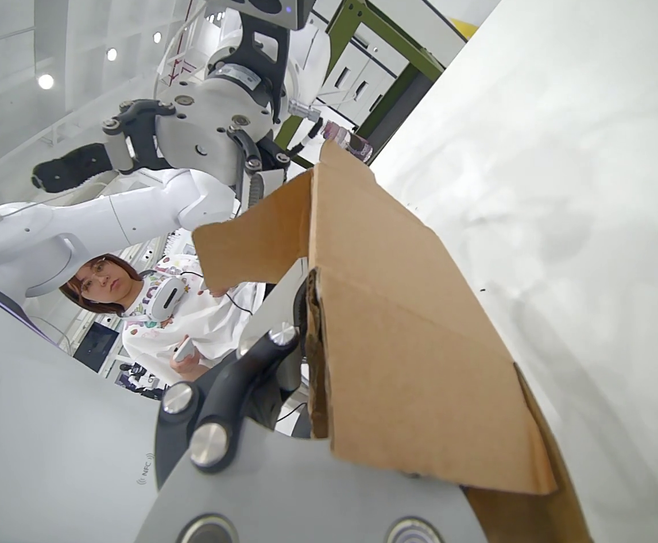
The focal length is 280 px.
Prompt: What distance is pixel (389, 30) from the camera at?
Response: Maybe 55.2 centimetres.

Prompt: If you measured straight from pixel (521, 120) to pixel (367, 17) with a ruler, what would you get?
Response: I'd say 52.0 centimetres.

Prompt: At what distance from the camera does pixel (60, 107) appear?
Response: 345.2 centimetres from the camera.

Prompt: Need the camera-distance difference: pixel (41, 90) minus pixel (367, 17).
Response: It's 257.4 centimetres deeper.

Prompt: Depth of pixel (473, 205) from the viewer?
Response: I'd estimate 28.1 centimetres.

Prompt: Depth estimate for pixel (521, 120), please.
Response: About 25.3 centimetres.

Prompt: Can you measure pixel (389, 30) to pixel (473, 205)?
Response: Around 54.2 centimetres, point to point.

